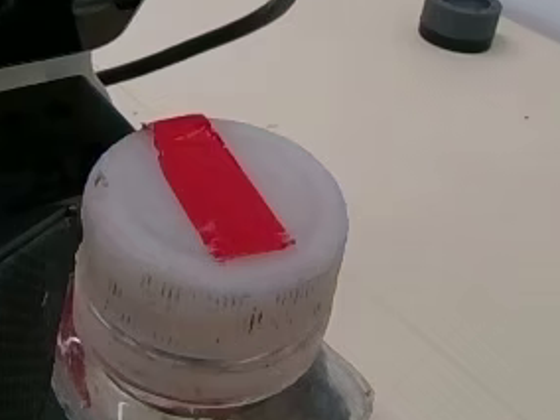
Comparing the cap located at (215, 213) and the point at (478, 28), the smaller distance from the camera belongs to the cap located at (215, 213).
